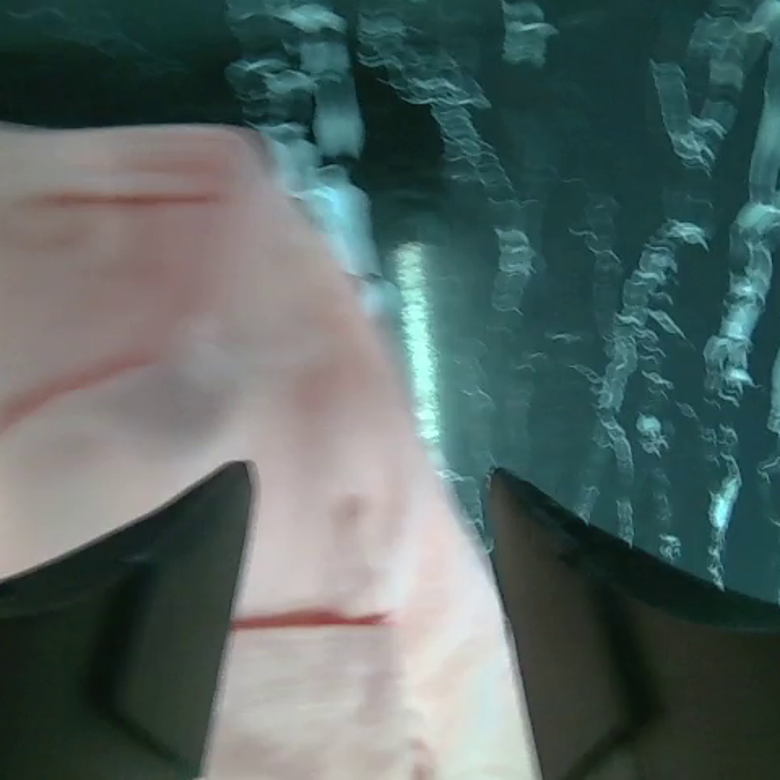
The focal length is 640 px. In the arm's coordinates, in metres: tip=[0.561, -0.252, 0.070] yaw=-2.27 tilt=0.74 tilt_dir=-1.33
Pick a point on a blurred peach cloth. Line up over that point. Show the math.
Blurred peach cloth: at (99, 325)
Where the gripper would land: (295, 419)
Offset right in the image ≈ -0.052 m
Offset up in the image ≈ 0.032 m
Image right, in the arm's axes = (cos(yaw), sin(yaw)) = (cos(-2.27), sin(-2.27)) = (-0.644, -0.765)
Image up, in the arm's axes = (-sin(yaw), cos(yaw)) = (0.765, -0.644)
Move = offset right × image right + offset up × image up = -0.052 × (-0.644, -0.765) + 0.032 × (0.765, -0.644) = (0.058, 0.019) m
Goal = tip + move = (0.561, -0.252) + (0.058, 0.019) = (0.619, -0.233) m
Distance to move = √(0.058² + 0.019²) = 0.061 m
Already lined up (within 0.02 m)? 0.061 ≥ 0.02, so no
